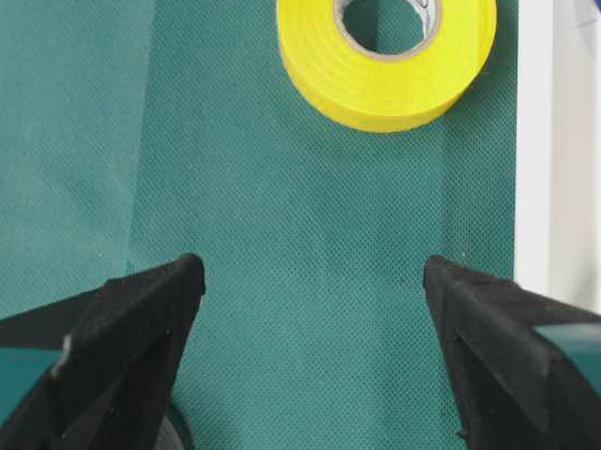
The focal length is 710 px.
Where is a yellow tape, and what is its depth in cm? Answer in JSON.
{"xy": [368, 91], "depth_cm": 23.4}
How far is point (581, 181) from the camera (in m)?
0.250
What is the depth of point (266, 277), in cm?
24.5
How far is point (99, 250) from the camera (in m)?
0.243
